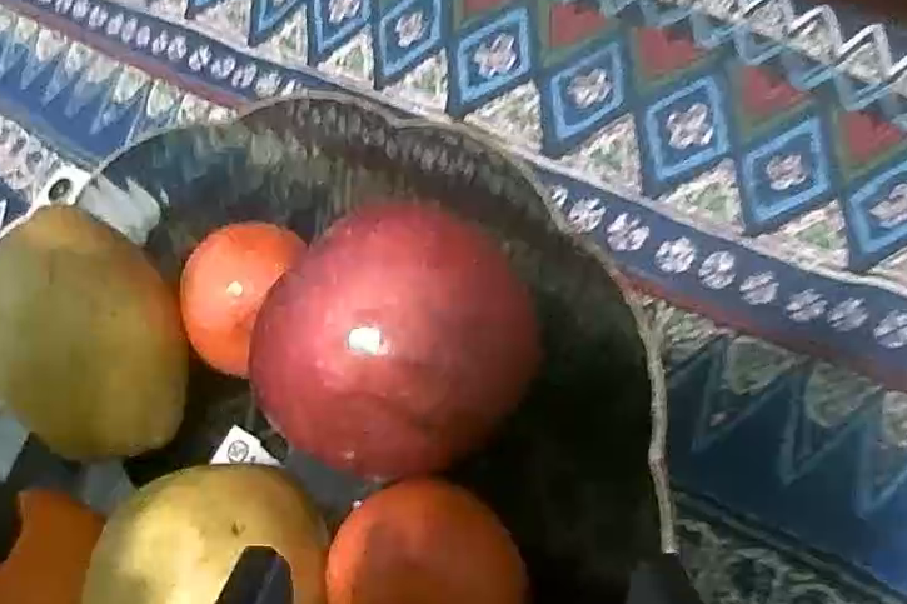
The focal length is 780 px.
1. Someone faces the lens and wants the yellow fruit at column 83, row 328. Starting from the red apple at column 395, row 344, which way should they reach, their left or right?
Right.
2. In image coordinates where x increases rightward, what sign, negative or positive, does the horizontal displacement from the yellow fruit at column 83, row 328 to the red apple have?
Positive.
